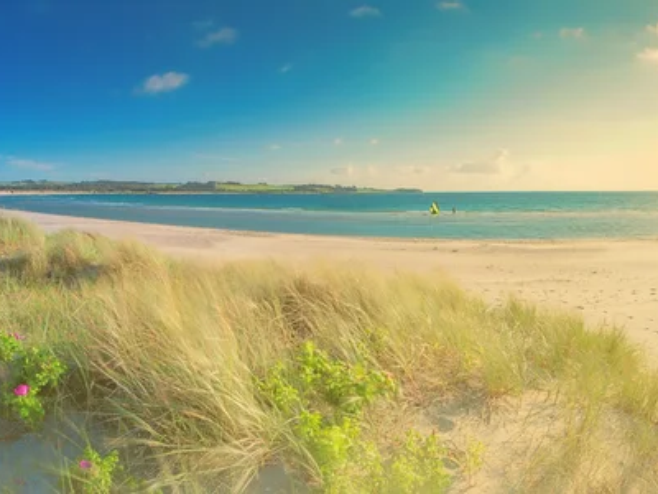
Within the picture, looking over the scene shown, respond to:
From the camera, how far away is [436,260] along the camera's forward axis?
17.7m

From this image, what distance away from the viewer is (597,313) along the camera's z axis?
10.0 metres

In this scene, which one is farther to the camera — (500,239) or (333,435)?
(500,239)

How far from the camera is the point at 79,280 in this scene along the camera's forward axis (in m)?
8.03

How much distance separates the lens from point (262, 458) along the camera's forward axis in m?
3.12

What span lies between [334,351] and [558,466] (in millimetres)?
1888

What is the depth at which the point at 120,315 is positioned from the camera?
3.88 meters

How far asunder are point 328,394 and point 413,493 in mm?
835

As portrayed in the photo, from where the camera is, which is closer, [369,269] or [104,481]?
[104,481]

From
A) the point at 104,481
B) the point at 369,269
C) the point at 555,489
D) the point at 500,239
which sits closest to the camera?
the point at 104,481

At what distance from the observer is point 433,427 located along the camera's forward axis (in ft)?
12.4

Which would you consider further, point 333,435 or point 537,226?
point 537,226

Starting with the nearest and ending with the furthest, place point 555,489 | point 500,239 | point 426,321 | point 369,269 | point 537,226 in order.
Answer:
point 555,489 < point 426,321 < point 369,269 < point 500,239 < point 537,226

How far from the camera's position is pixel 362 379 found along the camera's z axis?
356cm

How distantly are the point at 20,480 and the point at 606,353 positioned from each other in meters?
5.38

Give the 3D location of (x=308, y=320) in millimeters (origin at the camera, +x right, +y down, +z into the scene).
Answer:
(-233, 790, 5230)

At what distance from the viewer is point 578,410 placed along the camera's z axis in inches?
160

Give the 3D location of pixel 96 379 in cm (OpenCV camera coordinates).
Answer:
(-181, 103, 364)

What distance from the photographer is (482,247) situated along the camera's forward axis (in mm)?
22150

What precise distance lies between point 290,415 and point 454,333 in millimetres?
2093

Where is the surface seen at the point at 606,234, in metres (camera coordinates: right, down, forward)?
(16.72, -0.74, 31.11)

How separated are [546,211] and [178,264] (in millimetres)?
58822

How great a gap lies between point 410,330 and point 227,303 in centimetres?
183
